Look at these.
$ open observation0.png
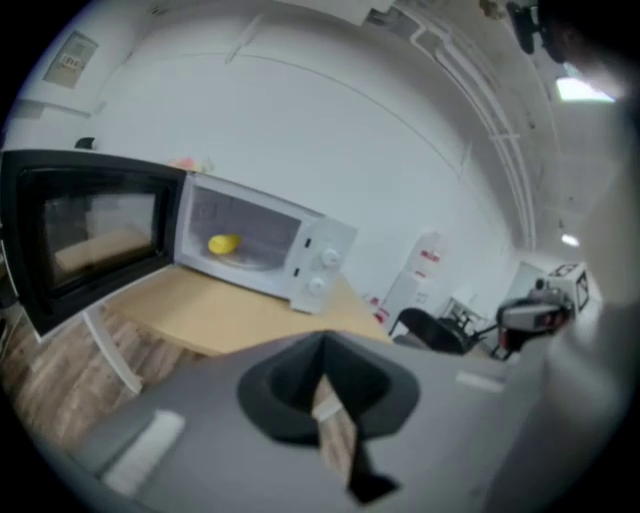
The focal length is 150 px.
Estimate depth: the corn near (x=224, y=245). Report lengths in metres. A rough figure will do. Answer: 0.36
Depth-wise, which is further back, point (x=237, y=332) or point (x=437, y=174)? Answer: point (x=437, y=174)
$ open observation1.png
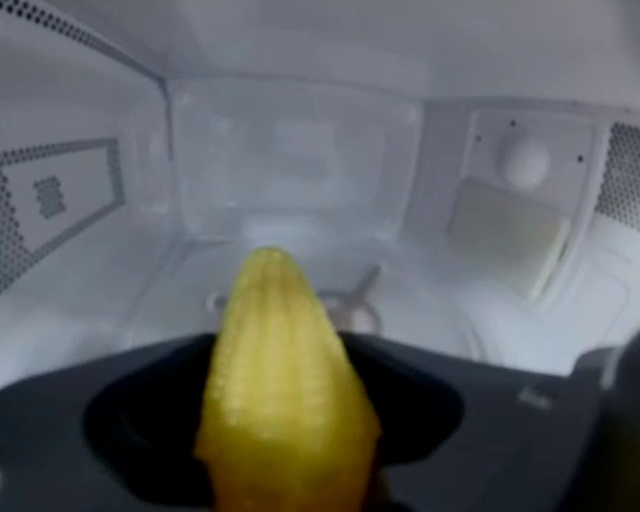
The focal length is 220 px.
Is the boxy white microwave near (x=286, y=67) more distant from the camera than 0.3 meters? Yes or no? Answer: no
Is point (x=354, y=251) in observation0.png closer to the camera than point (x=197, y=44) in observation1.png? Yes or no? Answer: no
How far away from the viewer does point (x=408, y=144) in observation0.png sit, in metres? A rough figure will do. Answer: 1.07
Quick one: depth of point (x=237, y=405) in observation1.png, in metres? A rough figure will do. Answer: 0.08
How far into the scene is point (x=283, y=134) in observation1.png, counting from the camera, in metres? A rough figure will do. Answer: 0.20
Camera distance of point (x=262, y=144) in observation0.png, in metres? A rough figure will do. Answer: 0.89
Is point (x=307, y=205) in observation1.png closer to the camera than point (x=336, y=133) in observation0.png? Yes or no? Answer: yes
